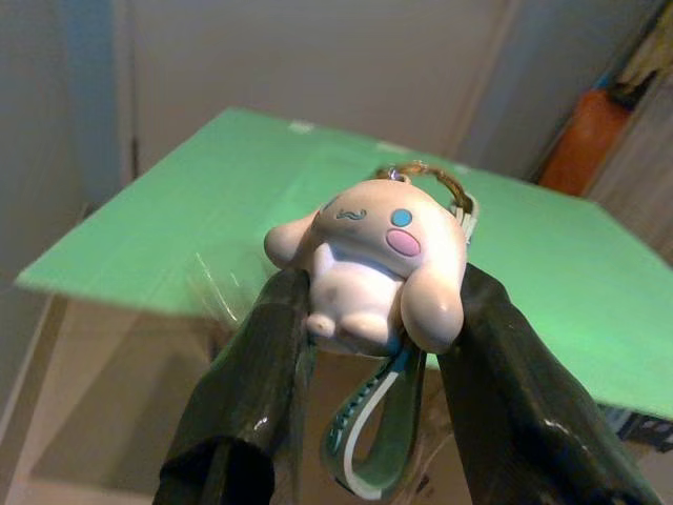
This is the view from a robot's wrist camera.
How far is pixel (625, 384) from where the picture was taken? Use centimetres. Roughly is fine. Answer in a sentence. The estimated depth of pixel (625, 384) from the camera is 33 centimetres.
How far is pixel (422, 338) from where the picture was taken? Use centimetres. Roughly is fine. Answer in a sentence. The estimated depth of pixel (422, 338) from the camera is 8 centimetres.
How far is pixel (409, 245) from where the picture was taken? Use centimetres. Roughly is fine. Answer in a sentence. The estimated depth of pixel (409, 245) from the camera is 9 centimetres.
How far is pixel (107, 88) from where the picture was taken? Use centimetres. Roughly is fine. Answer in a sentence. The estimated depth of pixel (107, 88) from the camera is 90 centimetres.
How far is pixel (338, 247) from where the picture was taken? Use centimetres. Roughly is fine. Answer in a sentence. The estimated depth of pixel (338, 247) from the camera is 9 centimetres.
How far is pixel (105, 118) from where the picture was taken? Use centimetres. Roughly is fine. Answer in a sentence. The estimated depth of pixel (105, 118) from the camera is 93 centimetres.
